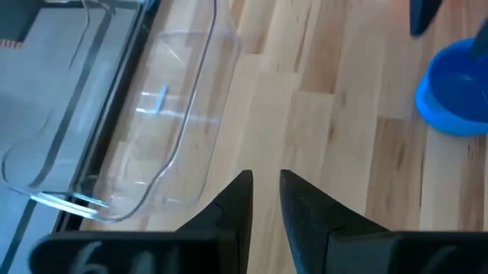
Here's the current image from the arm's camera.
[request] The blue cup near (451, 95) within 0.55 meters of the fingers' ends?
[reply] Yep.
